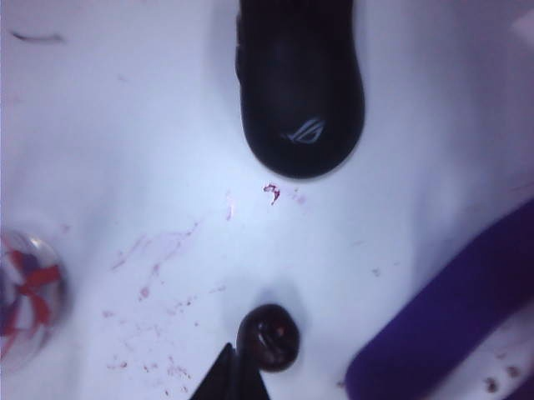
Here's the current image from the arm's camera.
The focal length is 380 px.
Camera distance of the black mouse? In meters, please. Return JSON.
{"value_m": 0.189}

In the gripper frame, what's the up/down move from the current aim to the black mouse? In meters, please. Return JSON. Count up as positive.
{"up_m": 0.038}

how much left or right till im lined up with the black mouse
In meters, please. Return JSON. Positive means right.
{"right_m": 0.019}

